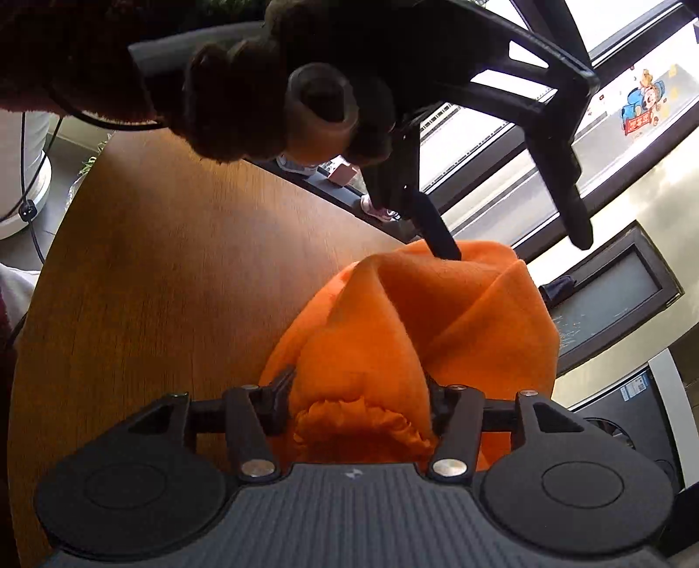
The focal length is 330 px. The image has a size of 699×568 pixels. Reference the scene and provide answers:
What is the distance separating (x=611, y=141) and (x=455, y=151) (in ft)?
3.290

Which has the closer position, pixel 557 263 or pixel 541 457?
pixel 541 457

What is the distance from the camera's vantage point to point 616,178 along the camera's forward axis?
3.908ft

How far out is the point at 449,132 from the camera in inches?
42.13

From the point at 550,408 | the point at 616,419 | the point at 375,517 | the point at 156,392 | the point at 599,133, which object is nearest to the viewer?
the point at 375,517

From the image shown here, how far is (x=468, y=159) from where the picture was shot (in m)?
1.101

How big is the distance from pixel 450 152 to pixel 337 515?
1282 millimetres

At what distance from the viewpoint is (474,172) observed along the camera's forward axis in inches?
43.58

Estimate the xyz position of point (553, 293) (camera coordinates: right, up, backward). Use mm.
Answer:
(986, 17, -1395)

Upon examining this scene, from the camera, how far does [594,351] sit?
48.65 inches

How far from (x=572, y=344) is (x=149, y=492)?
173.4 centimetres

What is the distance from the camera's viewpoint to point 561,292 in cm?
138.0

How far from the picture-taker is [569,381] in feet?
4.206

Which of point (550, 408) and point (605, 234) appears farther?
point (605, 234)

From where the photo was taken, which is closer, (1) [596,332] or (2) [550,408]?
(2) [550,408]

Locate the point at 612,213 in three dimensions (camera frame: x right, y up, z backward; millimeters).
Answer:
(1342, 429, -1251)

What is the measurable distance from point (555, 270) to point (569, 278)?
10.4 cm

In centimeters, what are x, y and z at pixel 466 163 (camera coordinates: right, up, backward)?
(42.8, 50.5, -110.7)

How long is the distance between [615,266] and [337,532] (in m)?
1.793

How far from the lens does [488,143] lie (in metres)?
1.045

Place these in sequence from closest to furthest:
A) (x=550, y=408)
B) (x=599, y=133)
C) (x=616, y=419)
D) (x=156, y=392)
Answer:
(x=550, y=408), (x=156, y=392), (x=616, y=419), (x=599, y=133)

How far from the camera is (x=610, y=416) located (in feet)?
3.367

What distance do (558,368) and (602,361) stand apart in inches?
9.37
